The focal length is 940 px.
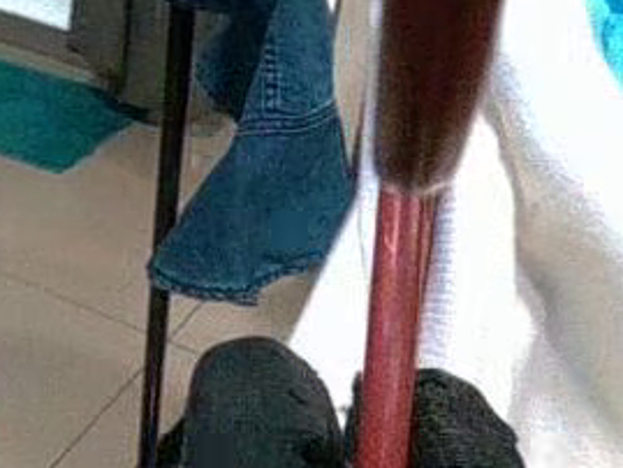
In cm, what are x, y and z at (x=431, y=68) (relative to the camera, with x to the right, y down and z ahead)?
(0.8, -1.1, 6.3)

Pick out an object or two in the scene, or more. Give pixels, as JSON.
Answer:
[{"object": "dark red hanger", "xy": [422, 66]}]

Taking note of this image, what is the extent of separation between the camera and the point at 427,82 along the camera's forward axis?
64 mm

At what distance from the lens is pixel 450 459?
7.2cm

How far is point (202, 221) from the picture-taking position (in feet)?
2.166

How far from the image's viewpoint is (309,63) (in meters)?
0.620

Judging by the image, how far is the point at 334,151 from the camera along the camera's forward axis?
645 mm

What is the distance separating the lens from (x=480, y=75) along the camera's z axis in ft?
0.214

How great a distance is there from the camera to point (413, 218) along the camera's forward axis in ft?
0.230

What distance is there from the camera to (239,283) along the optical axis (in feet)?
2.177
